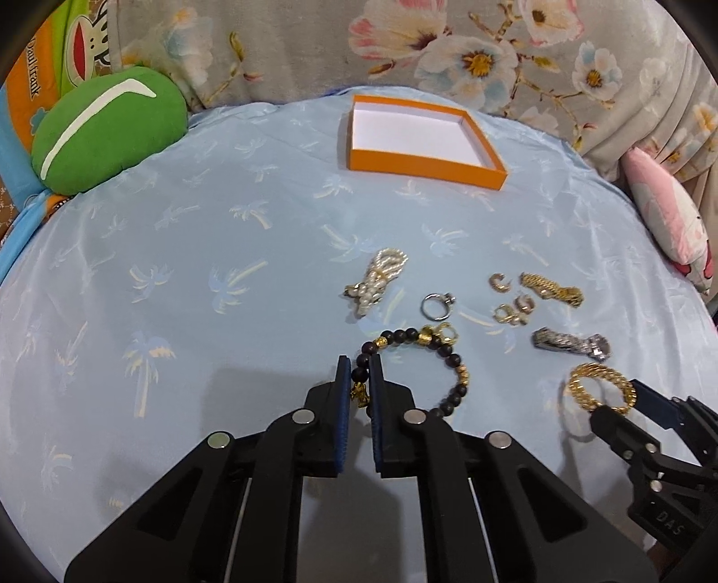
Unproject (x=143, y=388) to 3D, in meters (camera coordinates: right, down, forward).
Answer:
(-0.126, 0.057, 0.118)

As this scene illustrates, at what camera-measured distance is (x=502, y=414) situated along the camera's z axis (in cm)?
13.1

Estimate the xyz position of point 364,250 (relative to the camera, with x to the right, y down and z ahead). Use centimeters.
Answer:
(0.5, -3.1, 21.2)

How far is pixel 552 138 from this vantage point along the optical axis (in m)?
0.48

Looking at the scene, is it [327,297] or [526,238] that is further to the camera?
[526,238]

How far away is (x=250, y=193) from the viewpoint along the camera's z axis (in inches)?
10.19

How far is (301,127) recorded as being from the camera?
0.38 meters

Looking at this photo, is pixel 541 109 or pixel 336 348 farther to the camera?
pixel 541 109

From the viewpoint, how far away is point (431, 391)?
14.0 cm

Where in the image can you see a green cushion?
[107, 134]

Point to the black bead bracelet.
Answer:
[453, 357]

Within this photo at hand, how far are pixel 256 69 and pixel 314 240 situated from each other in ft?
1.51

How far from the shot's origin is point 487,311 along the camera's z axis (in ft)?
0.60

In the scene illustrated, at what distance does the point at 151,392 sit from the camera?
4.65 inches

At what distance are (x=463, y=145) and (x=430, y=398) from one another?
0.41 meters

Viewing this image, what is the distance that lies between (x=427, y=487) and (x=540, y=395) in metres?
0.14

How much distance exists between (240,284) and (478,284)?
17.4cm

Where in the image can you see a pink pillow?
[670,215]

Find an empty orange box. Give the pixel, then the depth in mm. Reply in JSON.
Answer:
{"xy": [359, 159], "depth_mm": 297}

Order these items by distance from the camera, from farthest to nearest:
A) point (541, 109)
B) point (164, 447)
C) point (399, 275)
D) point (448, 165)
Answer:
point (541, 109)
point (448, 165)
point (399, 275)
point (164, 447)

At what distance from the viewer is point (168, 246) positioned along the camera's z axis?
19.7 centimetres
